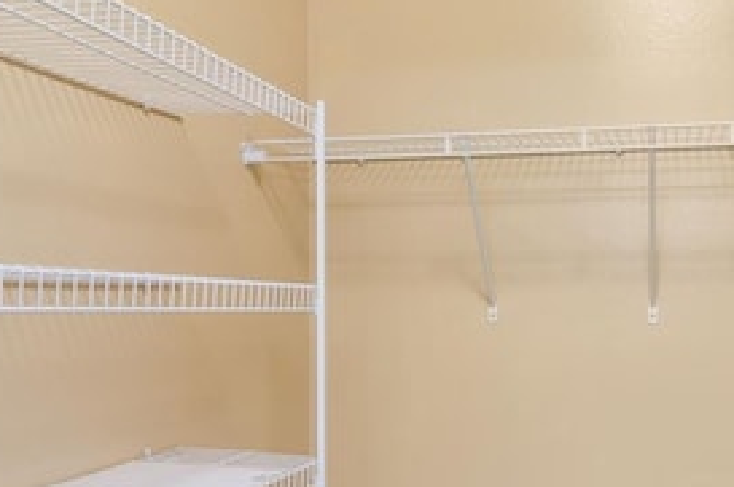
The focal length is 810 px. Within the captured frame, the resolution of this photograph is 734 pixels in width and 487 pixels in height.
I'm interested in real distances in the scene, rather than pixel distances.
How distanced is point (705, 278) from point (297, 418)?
1.09 meters

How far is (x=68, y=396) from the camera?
1427mm

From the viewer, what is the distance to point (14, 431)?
133cm

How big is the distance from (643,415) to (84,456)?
47.7 inches

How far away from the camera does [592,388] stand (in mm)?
1905

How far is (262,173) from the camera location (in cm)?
204

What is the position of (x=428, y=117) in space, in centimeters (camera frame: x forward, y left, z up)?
(211, -17, 32)

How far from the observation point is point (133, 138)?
162cm

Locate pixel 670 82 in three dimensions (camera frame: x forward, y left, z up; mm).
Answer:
(1882, -733, 388)

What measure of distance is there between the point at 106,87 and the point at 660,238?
3.99 ft

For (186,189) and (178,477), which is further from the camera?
(186,189)

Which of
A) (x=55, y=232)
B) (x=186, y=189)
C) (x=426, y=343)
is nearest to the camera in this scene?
(x=55, y=232)

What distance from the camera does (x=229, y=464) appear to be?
1581 millimetres

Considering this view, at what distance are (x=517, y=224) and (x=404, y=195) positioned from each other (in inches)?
12.2

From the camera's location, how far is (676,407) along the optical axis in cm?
182

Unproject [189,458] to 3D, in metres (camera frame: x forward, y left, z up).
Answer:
(1.63, 0.33, -0.42)

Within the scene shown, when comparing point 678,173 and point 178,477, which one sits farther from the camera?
point 678,173

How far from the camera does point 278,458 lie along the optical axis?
165 cm

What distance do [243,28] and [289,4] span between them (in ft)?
0.81

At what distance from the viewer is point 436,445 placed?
2.04 metres

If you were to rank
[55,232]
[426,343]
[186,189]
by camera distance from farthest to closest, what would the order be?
[426,343], [186,189], [55,232]

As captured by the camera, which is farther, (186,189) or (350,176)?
(350,176)

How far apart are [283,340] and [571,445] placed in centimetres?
77
